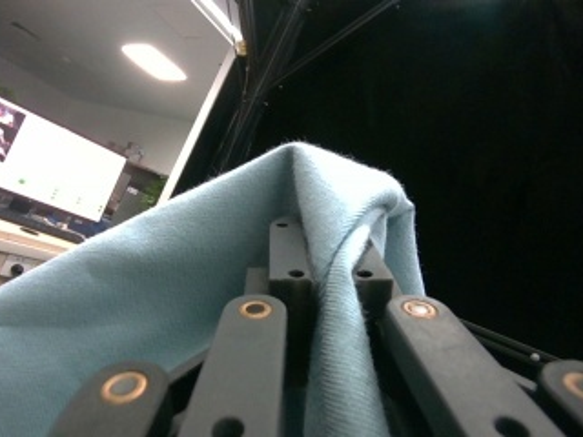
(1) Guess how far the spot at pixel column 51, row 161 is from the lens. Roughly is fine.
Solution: Estimated at 1.7m.
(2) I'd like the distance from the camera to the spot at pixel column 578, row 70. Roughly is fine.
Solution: 1.1m from the camera.
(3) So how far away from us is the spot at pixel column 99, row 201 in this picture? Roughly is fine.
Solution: It's about 1.9m away.
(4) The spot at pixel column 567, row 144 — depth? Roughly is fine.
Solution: Its depth is about 1.0m.
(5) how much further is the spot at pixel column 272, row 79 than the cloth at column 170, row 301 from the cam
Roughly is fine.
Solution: Roughly 1.4m.
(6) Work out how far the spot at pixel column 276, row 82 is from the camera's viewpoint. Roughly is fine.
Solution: The spot at pixel column 276, row 82 sits about 1.5m away.
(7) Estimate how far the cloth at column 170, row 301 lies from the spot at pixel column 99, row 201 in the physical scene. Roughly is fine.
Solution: Close to 1.9m.
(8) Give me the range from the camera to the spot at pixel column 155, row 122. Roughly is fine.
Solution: Estimated at 5.1m.
